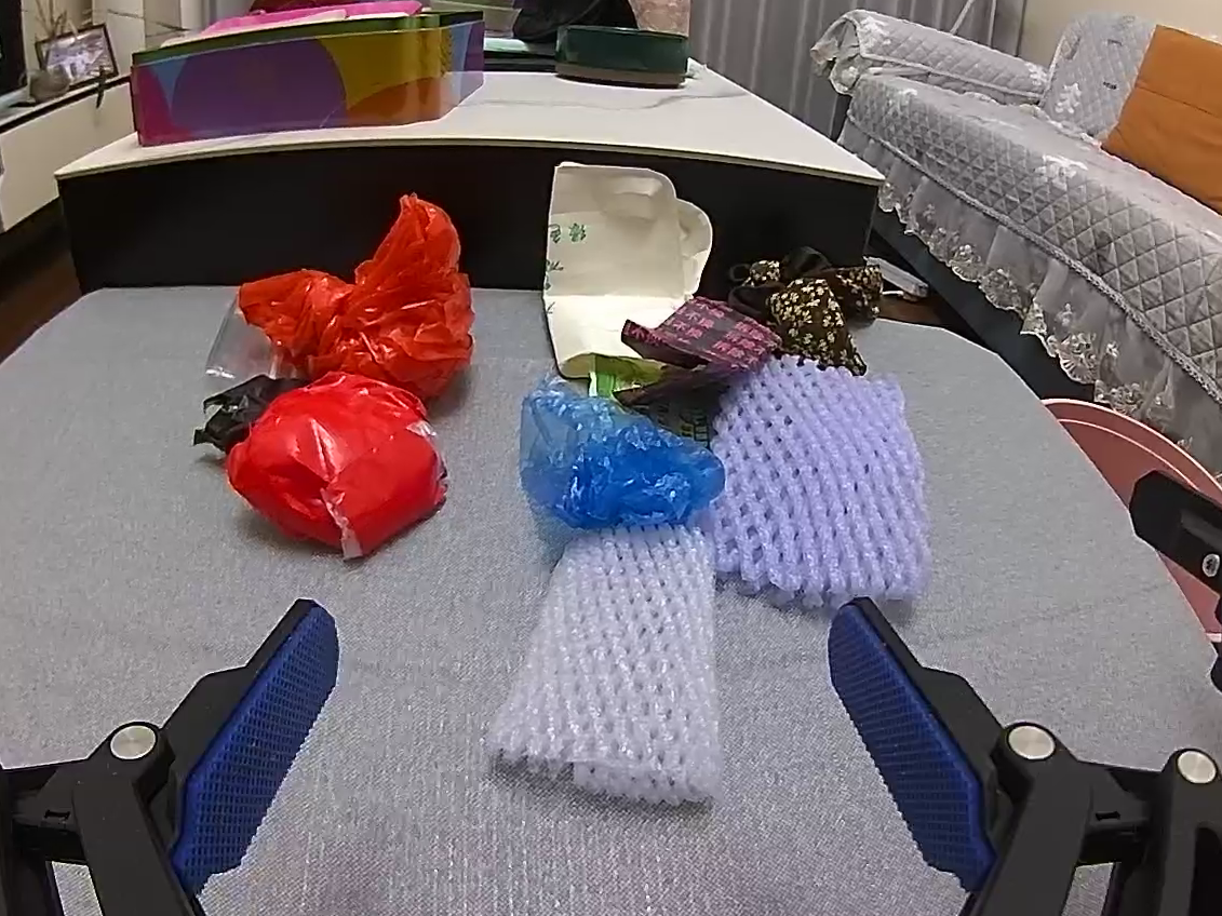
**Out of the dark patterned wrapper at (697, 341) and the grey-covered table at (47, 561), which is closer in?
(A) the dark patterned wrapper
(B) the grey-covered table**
(B) the grey-covered table

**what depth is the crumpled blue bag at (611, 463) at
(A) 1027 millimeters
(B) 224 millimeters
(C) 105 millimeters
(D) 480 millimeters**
(B) 224 millimeters

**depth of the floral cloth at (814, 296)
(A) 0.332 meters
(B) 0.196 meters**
(A) 0.332 meters

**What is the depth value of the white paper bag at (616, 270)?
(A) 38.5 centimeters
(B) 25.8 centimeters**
(A) 38.5 centimeters

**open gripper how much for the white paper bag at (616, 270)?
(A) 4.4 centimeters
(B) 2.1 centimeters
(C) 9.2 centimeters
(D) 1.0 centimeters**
(C) 9.2 centimeters

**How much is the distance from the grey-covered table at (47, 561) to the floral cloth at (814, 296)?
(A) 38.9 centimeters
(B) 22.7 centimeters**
(A) 38.9 centimeters

